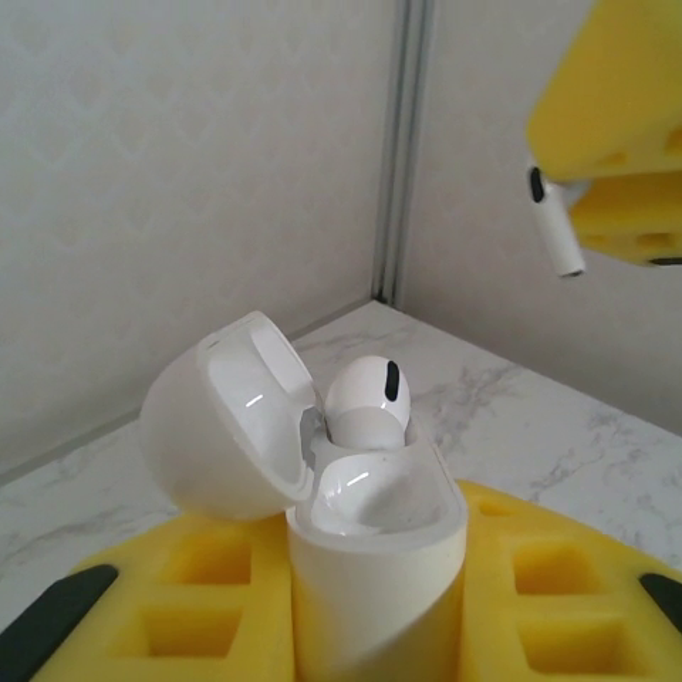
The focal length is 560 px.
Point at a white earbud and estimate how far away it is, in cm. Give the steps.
Location: (367, 404)
Edges: (326, 403), (409, 403)
Size in the image = 409 − 326 = 83 px
Physical size ≈ 1.4 cm
Depth = focal length × physical size / size in the image = 560 × 1.4 / 83 = 9.4 cm
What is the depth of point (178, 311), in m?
0.574
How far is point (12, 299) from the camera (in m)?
0.435
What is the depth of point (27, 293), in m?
0.442
